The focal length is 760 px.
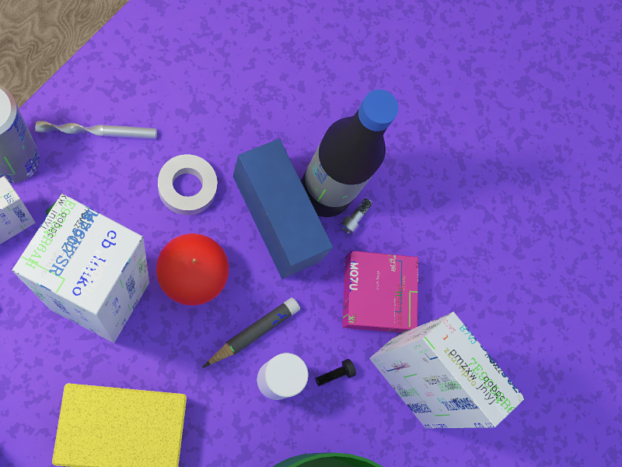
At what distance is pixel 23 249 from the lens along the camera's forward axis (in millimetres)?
771

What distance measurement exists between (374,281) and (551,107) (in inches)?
12.87

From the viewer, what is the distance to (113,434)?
0.705 metres

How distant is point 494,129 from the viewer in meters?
0.902

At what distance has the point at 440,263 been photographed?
84.8 cm

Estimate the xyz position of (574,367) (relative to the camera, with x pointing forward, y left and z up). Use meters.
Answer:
(0.845, -0.292, -0.149)

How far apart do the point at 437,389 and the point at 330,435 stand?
0.147 metres

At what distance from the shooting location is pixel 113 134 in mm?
808

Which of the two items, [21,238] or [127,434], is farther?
[21,238]

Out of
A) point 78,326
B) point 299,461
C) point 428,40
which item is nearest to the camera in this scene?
point 299,461

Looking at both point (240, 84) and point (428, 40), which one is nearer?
point (240, 84)

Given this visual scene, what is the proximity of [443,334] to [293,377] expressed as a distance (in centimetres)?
15.7

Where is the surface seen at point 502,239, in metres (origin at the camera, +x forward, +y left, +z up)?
(0.869, -0.218, -0.007)

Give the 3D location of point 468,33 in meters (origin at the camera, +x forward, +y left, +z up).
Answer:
(0.928, -0.192, 0.243)

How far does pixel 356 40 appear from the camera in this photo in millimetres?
899

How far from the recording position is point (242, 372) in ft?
2.558

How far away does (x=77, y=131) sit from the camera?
0.805 metres

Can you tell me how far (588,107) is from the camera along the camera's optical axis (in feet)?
3.061

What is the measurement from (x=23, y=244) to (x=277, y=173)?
0.267m

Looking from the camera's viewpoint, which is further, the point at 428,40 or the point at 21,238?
the point at 428,40

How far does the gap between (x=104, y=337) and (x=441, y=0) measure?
561 mm

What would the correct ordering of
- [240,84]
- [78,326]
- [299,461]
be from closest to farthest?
[299,461]
[78,326]
[240,84]

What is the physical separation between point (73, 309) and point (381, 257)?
12.82 inches
